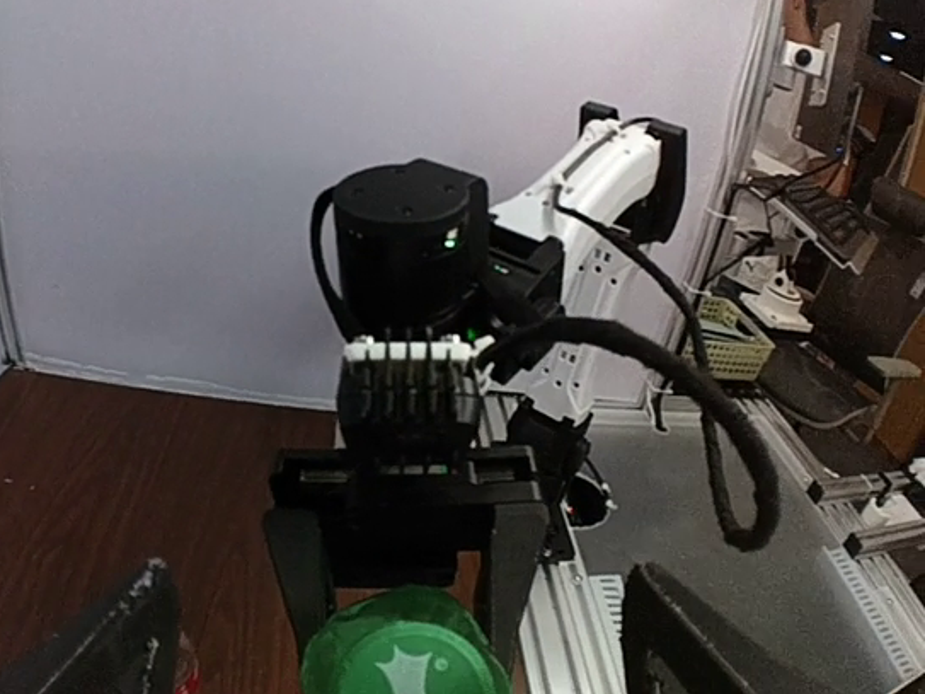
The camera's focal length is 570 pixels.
[request] side-to-side offset of the green bottle from fingertips
Use metres. Answer in JSON. Count right as positive.
[reply] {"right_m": 0.002}
[request] depth from camera for the green bottle
Use metres. Answer in JSON.
[reply] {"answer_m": 0.122}
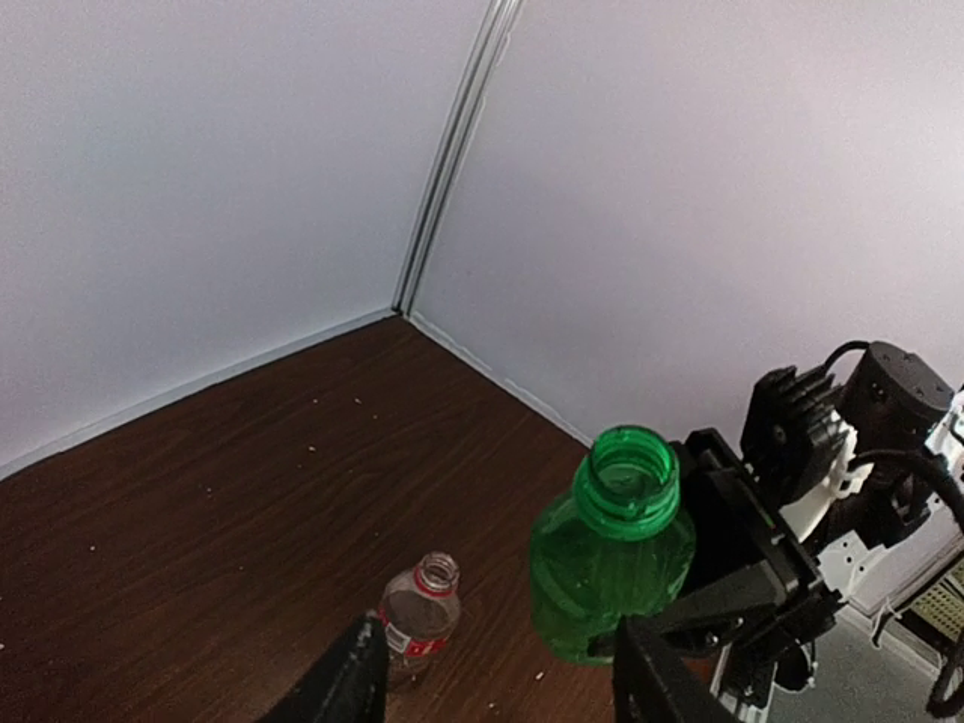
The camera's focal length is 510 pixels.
[request] side-to-side offset of the green bottle from fingertips
Use metres. Answer in JSON. Positive means right.
[reply] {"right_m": 0.036}
[request] depth from camera for the green bottle
Use metres. Answer in JSON.
[reply] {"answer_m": 0.151}
